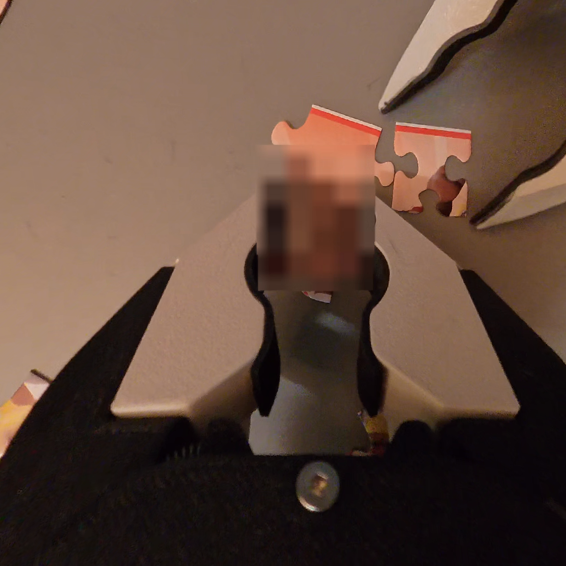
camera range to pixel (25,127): 155 mm.
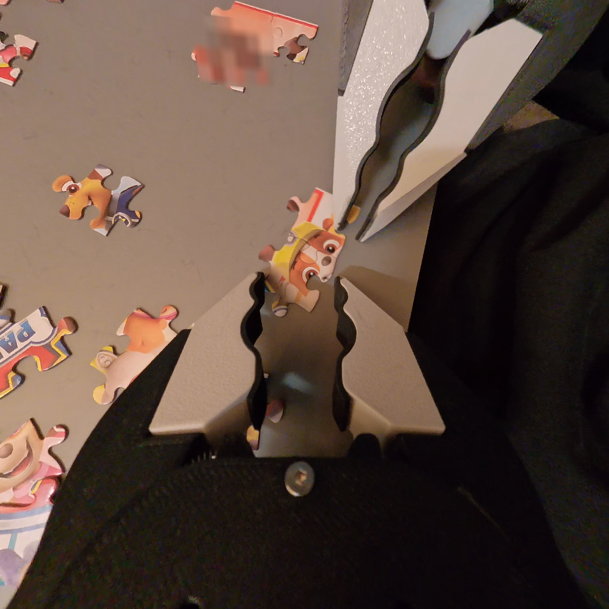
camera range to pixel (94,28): 181 mm.
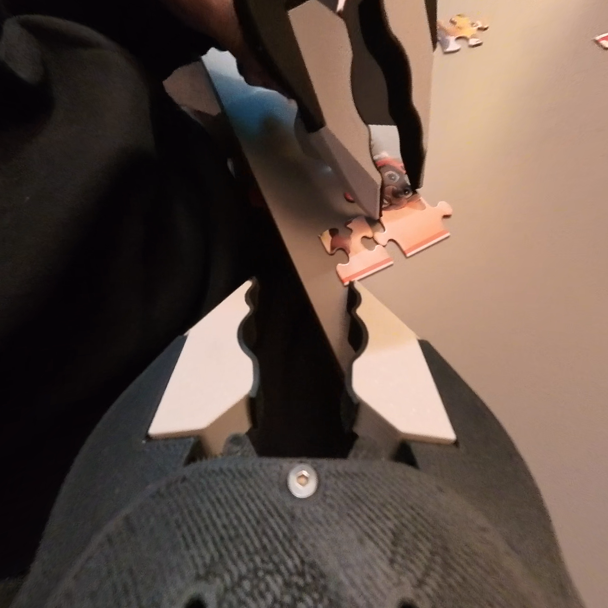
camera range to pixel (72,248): 120 mm.
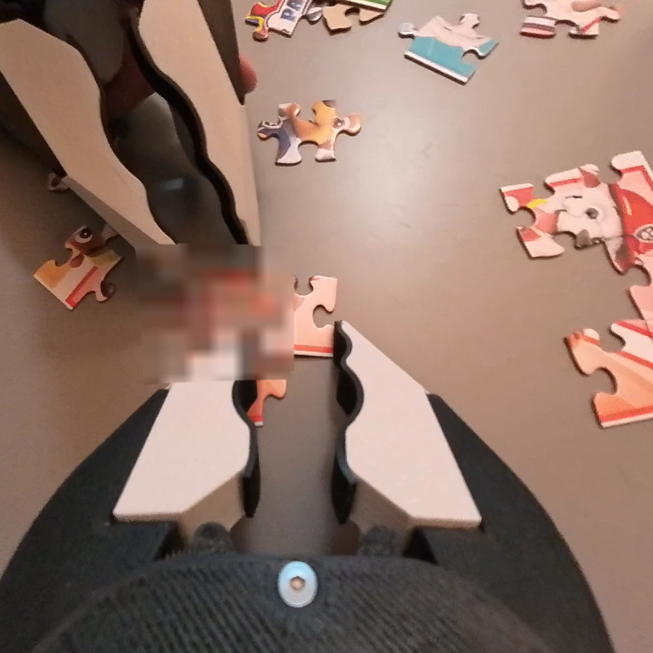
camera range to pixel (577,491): 136 mm.
